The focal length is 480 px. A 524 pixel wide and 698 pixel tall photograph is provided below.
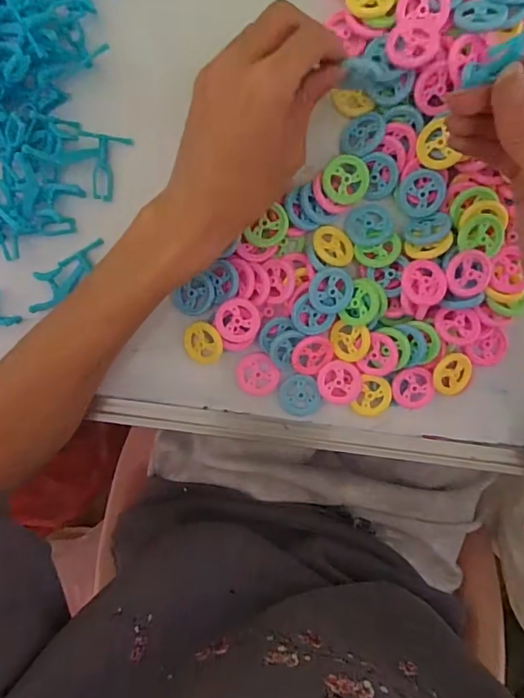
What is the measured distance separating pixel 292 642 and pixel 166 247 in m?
0.255

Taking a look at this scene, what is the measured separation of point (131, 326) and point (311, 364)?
123mm

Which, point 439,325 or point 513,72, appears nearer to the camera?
point 513,72

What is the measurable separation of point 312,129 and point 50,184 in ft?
0.575

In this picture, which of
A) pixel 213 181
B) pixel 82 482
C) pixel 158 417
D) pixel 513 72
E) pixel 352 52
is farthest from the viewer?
pixel 82 482

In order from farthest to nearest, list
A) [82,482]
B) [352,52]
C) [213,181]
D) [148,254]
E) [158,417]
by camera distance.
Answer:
[82,482], [158,417], [352,52], [148,254], [213,181]

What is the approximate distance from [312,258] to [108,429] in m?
0.540

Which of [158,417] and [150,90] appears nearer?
[150,90]

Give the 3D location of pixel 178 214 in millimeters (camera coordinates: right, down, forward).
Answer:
(-47, -75, 268)

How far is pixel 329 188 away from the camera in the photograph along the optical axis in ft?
1.018

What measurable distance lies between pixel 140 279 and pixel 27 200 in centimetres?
10.5

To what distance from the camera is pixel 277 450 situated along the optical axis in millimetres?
452

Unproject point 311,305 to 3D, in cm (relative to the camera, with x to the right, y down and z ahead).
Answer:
(3.2, -2.8, 31.0)

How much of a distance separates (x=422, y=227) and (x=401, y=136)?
0.192 ft

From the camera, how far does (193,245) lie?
268mm

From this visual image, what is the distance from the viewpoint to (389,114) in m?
0.305

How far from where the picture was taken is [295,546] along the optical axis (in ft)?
1.396

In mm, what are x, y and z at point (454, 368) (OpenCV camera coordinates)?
(131, 13, 329)

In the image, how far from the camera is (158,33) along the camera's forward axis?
1.028ft

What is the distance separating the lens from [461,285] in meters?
0.308

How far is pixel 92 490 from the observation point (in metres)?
0.731

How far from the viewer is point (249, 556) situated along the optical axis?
41.0 centimetres

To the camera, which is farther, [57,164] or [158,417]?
[158,417]
